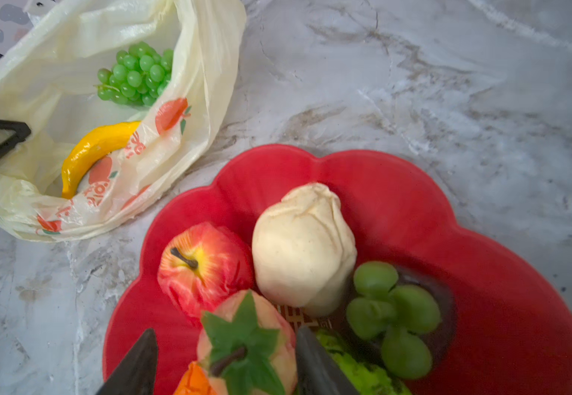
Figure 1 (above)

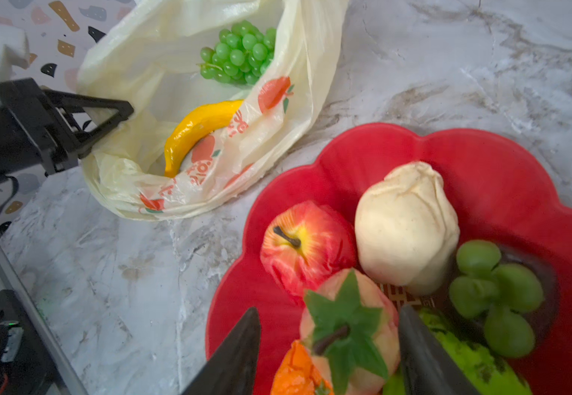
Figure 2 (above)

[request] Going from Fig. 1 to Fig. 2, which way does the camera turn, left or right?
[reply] Left
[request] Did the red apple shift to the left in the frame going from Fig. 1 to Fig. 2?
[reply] No
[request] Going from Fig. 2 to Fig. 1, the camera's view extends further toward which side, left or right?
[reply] Right
